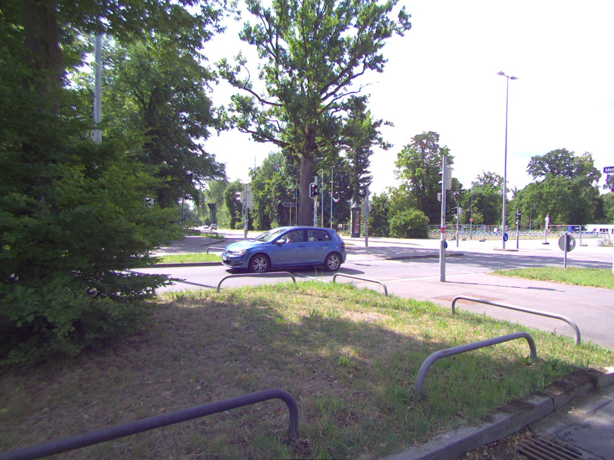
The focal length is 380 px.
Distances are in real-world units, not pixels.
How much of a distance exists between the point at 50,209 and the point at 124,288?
109cm

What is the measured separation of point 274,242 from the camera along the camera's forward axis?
11780mm

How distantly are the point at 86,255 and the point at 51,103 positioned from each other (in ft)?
5.60

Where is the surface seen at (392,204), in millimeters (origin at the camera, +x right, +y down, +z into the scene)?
(13316, -3719, 58634)

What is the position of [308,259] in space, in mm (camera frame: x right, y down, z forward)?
(60, 927, 12242)

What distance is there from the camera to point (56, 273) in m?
3.48

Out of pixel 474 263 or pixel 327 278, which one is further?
pixel 474 263

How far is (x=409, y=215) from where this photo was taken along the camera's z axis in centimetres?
5455

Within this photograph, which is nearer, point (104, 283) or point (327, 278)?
point (104, 283)

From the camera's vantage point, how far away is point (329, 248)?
41.3ft

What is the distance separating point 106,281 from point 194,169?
27.5 m

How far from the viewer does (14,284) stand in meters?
3.42

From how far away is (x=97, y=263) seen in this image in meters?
3.91

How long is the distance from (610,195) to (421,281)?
7.44m

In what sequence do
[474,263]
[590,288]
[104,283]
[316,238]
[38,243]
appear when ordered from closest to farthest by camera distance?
[38,243]
[104,283]
[590,288]
[316,238]
[474,263]

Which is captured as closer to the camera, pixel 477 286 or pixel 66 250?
pixel 66 250

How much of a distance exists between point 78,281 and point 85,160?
161 cm

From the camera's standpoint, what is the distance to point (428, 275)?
11226mm

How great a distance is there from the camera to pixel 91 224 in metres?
3.69

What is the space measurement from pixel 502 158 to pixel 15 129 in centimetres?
2957

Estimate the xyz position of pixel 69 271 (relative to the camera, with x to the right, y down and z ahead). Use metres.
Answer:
(-2.30, 0.39, 3.67)

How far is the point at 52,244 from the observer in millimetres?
3559

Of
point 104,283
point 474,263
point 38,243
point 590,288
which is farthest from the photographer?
point 474,263
